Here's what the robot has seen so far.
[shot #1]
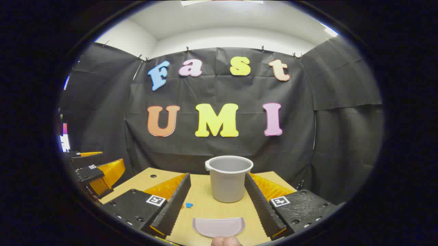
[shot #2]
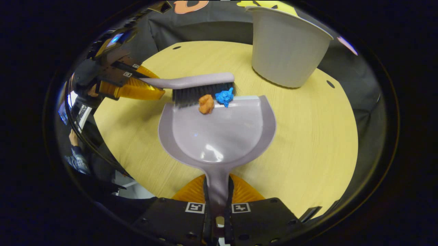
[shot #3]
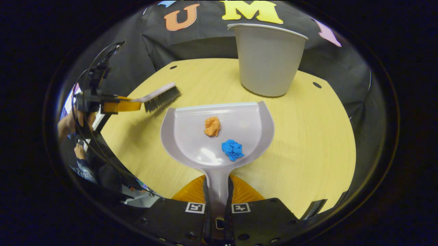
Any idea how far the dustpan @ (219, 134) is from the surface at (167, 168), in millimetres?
153

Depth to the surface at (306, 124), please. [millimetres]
230

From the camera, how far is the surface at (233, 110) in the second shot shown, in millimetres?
202

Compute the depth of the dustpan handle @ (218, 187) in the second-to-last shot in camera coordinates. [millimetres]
114

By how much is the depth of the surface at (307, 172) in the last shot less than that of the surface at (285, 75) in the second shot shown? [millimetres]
30

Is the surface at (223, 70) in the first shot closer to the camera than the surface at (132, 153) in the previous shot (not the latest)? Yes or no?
No

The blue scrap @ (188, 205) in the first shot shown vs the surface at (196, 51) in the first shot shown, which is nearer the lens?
blue scrap @ (188, 205) in the first shot shown

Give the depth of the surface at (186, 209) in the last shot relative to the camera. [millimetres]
66

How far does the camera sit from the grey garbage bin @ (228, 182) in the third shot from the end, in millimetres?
421

